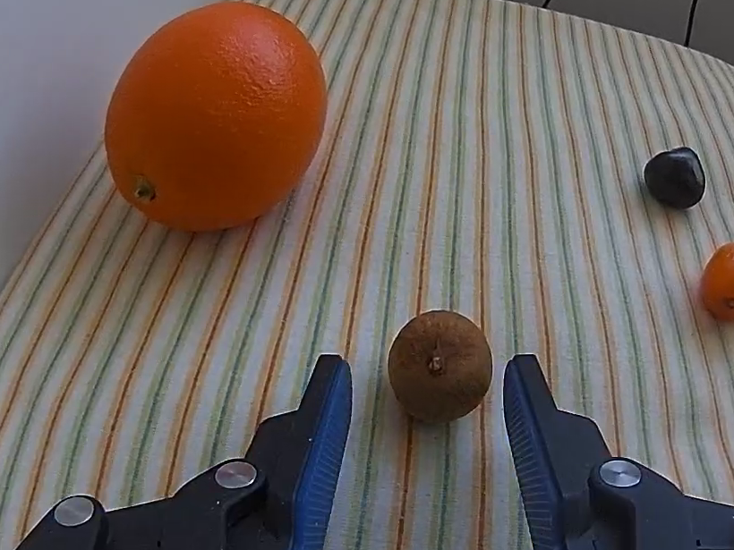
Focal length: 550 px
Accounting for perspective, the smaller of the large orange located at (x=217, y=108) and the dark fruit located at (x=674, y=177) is the dark fruit.
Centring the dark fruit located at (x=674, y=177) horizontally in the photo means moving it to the left.
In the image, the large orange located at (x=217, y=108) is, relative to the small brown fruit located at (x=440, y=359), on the left.
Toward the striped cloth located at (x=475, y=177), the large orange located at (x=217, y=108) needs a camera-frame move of 0.07 metres right, 0.01 metres down and 0.06 metres forward.
